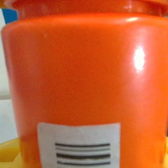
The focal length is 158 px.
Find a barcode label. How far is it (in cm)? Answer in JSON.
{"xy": [79, 150], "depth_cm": 4.7}
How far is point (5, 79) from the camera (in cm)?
71.2
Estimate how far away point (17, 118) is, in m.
0.054
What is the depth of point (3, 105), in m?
0.646
